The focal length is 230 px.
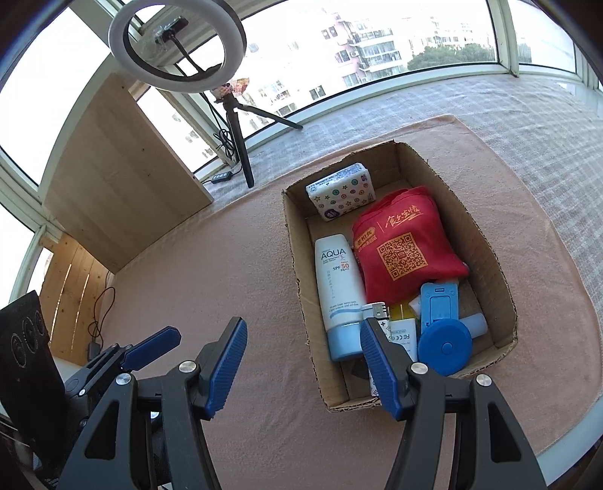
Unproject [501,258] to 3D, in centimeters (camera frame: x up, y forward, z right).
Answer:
(0.4, 18.8, 21.9)

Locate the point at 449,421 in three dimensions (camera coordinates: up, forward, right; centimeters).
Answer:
(-14.9, 14.6, 13.7)

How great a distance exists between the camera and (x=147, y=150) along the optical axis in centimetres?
37.4

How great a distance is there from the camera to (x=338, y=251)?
25.2cm

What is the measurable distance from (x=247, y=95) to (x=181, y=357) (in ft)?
1.891

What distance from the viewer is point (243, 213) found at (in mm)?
413

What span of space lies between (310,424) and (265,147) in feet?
1.818

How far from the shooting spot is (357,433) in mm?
180

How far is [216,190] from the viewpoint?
0.517 meters

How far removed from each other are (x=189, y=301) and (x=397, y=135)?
470mm

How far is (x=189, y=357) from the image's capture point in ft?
1.045

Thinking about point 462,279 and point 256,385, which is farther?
point 256,385

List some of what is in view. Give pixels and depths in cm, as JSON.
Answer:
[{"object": "pink mat", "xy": [189, 287], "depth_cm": 39.3}, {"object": "smooth white tube", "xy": [337, 290], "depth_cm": 22.4}, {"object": "box", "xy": [486, 245], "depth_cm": 14.9}, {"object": "glossy blue stand", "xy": [441, 324], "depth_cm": 16.3}, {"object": "patterned tissue pack", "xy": [341, 196], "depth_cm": 26.7}, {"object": "white power adapter", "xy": [403, 336], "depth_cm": 18.0}]

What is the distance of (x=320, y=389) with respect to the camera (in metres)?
0.159

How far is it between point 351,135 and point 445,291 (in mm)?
345

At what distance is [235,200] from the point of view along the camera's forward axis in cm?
43.9

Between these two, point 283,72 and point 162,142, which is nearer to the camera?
point 162,142

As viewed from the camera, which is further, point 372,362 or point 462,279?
point 462,279
